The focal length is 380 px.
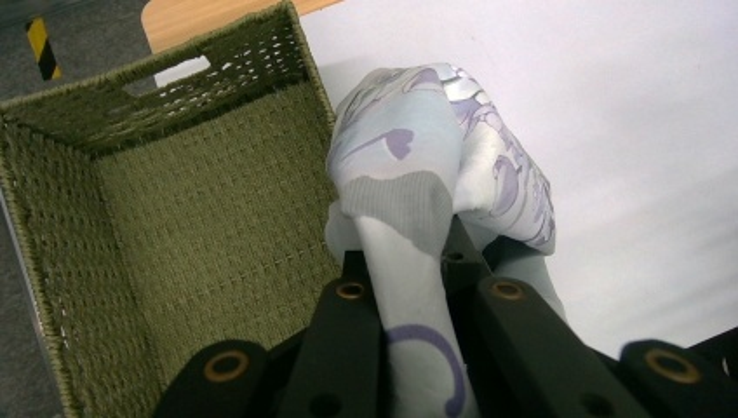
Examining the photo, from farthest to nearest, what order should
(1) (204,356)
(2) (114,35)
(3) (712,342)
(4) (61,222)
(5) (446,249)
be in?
(2) (114,35)
(3) (712,342)
(4) (61,222)
(5) (446,249)
(1) (204,356)

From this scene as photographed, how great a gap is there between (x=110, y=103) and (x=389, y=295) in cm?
37.7

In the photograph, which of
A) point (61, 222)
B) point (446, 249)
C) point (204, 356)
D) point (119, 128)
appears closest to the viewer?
point (204, 356)

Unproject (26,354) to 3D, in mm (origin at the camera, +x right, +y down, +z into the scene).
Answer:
(-907, 384, 995)

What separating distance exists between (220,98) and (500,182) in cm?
33.9

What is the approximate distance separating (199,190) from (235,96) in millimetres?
106

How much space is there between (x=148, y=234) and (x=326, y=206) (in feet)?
0.616

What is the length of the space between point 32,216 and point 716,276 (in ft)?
2.143

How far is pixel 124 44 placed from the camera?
1068 mm

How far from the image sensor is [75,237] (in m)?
0.333

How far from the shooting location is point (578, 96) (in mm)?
425

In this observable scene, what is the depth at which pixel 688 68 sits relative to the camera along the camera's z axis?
431mm

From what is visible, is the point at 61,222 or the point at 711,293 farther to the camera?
the point at 711,293

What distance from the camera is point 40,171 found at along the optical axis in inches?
12.62

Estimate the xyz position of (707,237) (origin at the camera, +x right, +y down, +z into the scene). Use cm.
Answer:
(37.0, 3.1, 41.0)

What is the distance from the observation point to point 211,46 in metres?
0.317

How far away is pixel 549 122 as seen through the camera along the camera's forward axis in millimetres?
421

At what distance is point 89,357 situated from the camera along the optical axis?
11.70 inches

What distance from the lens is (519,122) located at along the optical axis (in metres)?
0.420

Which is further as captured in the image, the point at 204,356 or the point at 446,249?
the point at 446,249

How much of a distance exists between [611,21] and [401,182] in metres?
0.497

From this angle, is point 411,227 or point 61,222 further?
point 61,222

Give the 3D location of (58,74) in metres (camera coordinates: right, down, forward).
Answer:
(-0.875, -0.381, 1.054)
